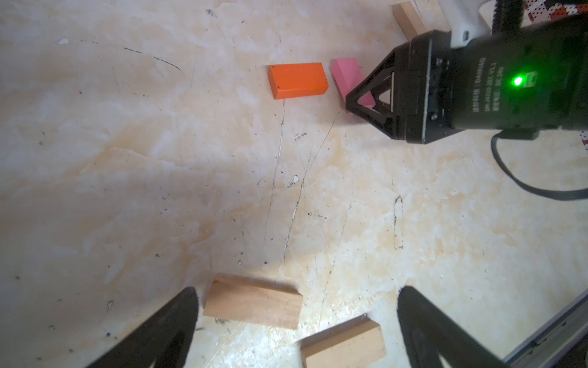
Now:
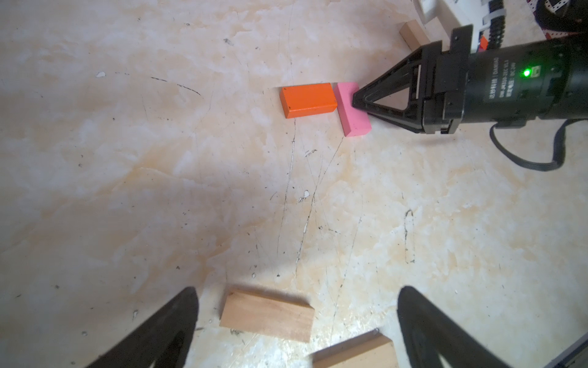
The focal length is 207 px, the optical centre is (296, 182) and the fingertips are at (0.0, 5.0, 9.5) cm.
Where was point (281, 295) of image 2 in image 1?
[268, 282]
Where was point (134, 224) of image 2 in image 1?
[107, 209]
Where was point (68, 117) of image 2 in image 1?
[25, 88]
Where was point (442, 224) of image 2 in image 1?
[430, 211]
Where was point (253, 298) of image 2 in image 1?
[239, 286]
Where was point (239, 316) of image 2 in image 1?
[224, 304]
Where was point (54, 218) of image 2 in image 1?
[12, 202]
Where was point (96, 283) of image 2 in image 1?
[65, 273]
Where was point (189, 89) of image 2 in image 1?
[168, 63]
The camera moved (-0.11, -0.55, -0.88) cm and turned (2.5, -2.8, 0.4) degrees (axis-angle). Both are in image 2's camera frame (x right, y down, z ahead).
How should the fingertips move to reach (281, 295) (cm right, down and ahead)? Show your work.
Match in image 1: (268, 282)
Lens distortion: small
With the camera's turn undone = (268, 282) rotated by (-2.5, 2.8, -0.4) degrees = (278, 293)
Parallax in x = 278 − 281 = -3 px, too small to triangulate
Depth ≈ 18.8 cm
Right of the camera ≈ -1.4 cm
Down from the camera ≈ 9.6 cm
From the fingertips = (right, down, depth) − fingertips = (-1.4, 9.6, 18.8) − (0.0, 5.0, 9.5) = (-1.4, 4.6, 9.3) cm
Would closing now pinch that exact spot? no
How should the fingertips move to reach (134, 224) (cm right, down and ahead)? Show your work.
Match in image 1: (107, 209)
Lens distortion: small
With the camera's turn undone = (107, 209) rotated by (-2.5, 2.8, -0.4) degrees = (124, 218)
Parallax in x = 124 − 134 = -10 px
Pixels from centre = 124 − 296 = -172 px
Depth = (focal length × move right − pixels from centre × move ahead) / parallax = (207 × (-0.11) − (-172) × (-0.88)) / (-10) = (-22.77 − 151.36) / (-10) = -174.13 / (-10) = 17.4 cm
Right of the camera ≈ -13.7 cm
Down from the camera ≈ 3.3 cm
From the fingertips = (right, down, depth) − fingertips = (-13.7, 3.3, 17.4) − (0.0, 5.0, 9.5) = (-13.7, -1.7, 7.9) cm
Would closing now pinch that exact spot? no
